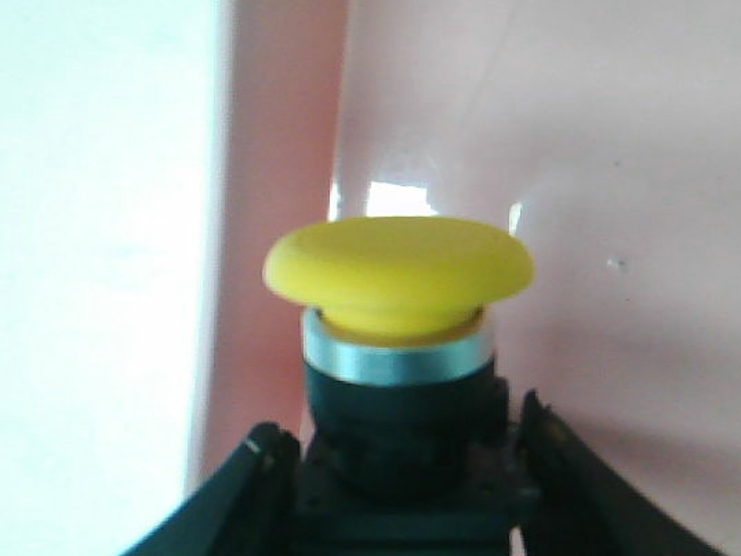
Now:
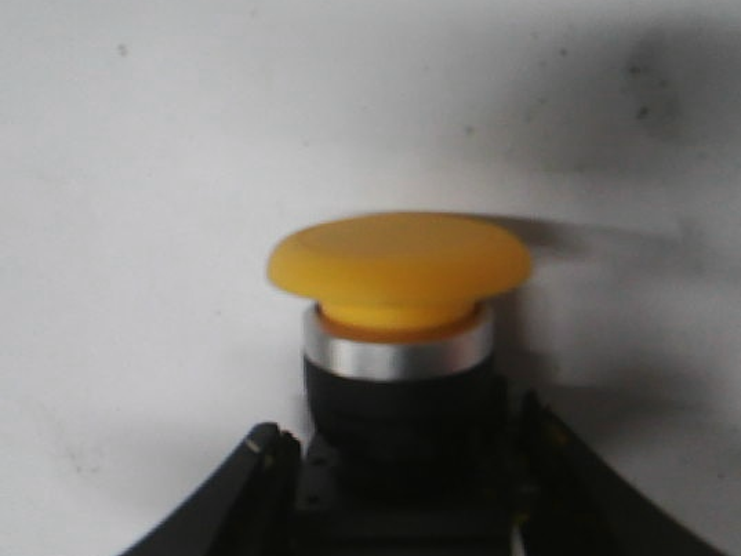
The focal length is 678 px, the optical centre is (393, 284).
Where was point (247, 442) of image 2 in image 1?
on the gripper
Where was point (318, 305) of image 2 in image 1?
moved
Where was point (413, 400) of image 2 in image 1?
moved
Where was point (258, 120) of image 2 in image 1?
out of view
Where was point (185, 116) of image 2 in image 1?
out of view
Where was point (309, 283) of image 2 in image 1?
moved
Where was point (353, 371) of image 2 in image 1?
moved
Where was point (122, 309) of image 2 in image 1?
out of view
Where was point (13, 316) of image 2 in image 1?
out of view
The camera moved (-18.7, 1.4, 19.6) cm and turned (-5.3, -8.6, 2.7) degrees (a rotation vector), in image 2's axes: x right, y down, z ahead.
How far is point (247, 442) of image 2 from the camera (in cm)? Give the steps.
Match in image 1: it moves with the camera, so can't triangulate
Depth by eye ≈ 10.0 cm
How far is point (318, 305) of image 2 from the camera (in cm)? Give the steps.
Match in image 1: it moved, so can't triangulate
Depth by eye ≈ 9.8 cm
